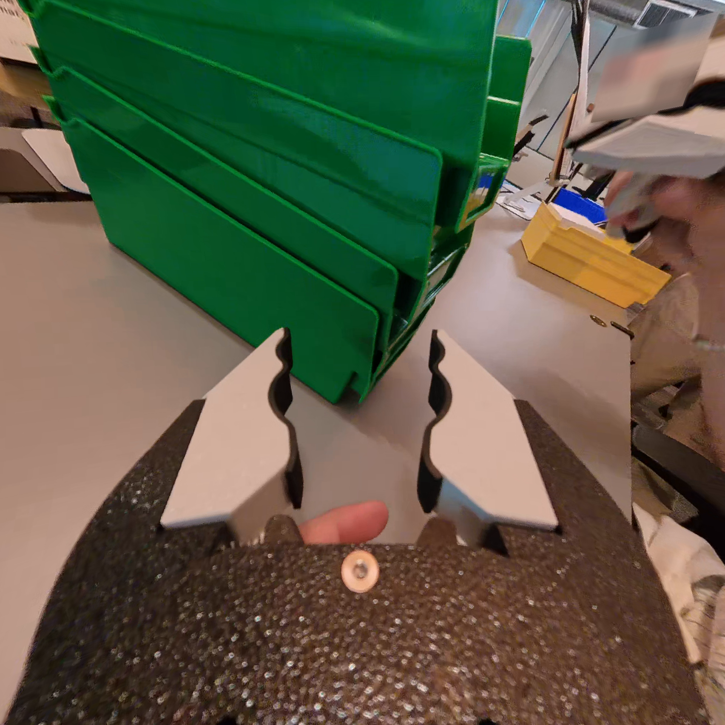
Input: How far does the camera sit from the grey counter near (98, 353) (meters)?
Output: 0.205 meters
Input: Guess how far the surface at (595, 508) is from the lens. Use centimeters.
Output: 6.4 centimeters
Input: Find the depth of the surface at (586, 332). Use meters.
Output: 0.531 meters
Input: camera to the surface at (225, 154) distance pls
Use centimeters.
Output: 16.3 centimeters
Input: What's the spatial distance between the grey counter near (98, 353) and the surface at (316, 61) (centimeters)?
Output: 21.3 centimeters
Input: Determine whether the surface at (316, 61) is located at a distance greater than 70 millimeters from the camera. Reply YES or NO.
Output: YES
